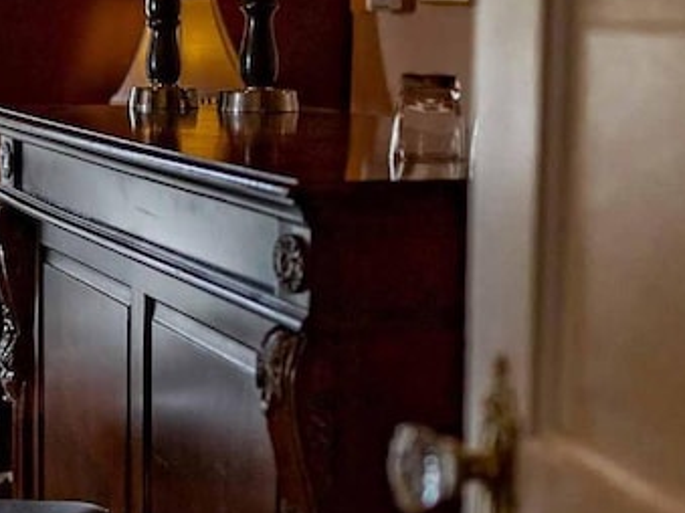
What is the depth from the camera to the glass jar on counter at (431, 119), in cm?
194.1
